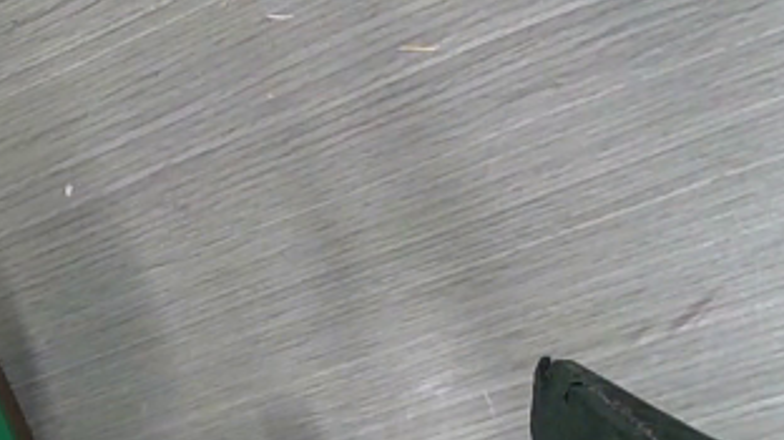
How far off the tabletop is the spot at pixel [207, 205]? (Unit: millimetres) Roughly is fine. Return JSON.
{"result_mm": 0}
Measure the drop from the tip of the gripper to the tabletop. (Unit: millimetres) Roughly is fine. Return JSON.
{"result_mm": 175}
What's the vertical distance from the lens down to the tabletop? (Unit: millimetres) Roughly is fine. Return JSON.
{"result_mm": 317}
